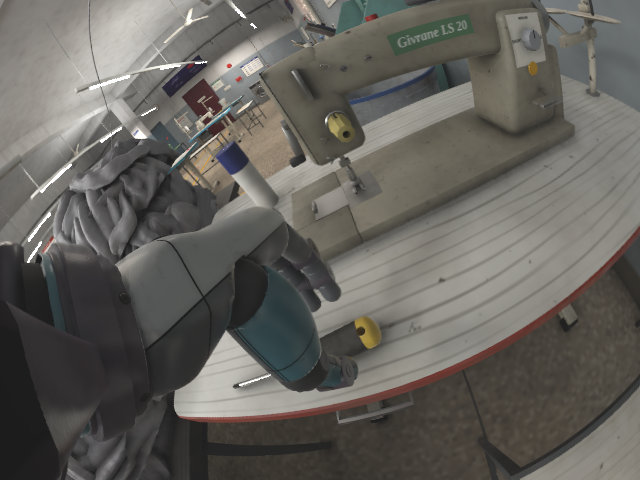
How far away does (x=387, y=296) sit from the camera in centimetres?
25.9

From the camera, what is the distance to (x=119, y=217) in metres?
0.506

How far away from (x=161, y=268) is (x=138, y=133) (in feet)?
32.059

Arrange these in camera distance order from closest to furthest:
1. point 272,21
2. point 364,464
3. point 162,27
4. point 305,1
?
point 364,464
point 305,1
point 162,27
point 272,21

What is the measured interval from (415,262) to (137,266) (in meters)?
0.265

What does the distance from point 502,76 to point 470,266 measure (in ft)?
0.893

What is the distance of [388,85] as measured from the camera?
0.952m

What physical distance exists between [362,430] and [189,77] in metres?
10.521

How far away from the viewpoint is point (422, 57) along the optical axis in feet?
0.675

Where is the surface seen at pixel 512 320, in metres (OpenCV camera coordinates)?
(0.179, 0.075, 0.170)

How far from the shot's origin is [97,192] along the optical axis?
1.523 feet

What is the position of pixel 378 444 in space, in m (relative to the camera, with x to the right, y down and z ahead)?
(0.219, 0.765, 0.673)

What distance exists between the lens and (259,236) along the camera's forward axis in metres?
0.117

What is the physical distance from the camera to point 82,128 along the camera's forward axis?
534.5 centimetres

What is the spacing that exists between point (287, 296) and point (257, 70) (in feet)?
31.996

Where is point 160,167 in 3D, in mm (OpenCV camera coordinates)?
(-502, -228, 635)

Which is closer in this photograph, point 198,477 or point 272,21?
point 198,477

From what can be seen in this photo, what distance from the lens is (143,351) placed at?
50mm

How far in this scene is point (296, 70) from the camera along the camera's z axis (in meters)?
0.205

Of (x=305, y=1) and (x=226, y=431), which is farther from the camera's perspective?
(x=305, y=1)

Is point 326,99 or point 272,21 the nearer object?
point 326,99

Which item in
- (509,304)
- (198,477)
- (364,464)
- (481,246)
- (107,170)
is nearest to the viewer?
(509,304)

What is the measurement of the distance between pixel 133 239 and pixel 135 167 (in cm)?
20.9
